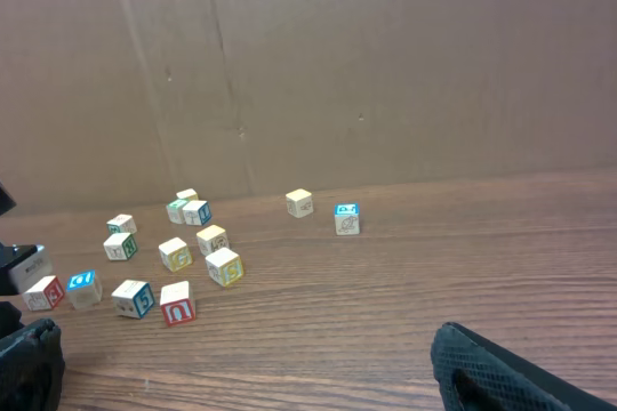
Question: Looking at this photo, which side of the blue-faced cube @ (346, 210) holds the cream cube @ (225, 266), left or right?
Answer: left

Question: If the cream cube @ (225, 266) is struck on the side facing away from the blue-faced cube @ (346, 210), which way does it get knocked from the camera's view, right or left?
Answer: right

